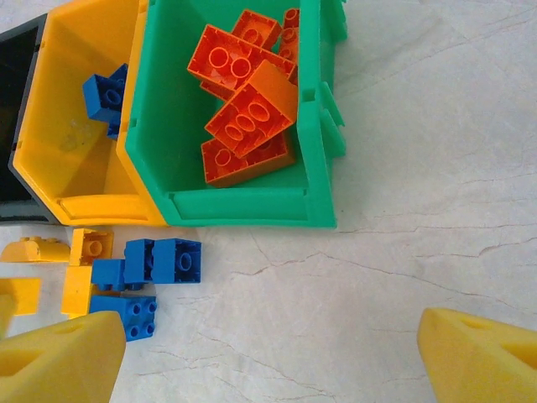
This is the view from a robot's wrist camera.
**Question:** Pick the item nearer the photo's right edge: the blue lego near column 176, row 256 or the yellow lego near column 34, row 249?
**Answer:** the blue lego

**Question:** For someone behind the camera facing the same way, is the yellow bin near column 80, row 172 on their right-hand side?
**Answer:** no

**Question:** After rotating the image 180 degrees, does the blue lego near column 176, row 256 appear to the left of the yellow lego near column 34, row 249?
**Answer:** yes

**Question:** Turning the camera which way, right or left, would succeed in moving the green bin near column 172, row 109 toward the centre of the frame?
**Answer:** left

**Question:** Splitting the image down the middle, would the left piece hold more or less of the green bin near column 172, row 109 than the right piece?
**Answer:** more

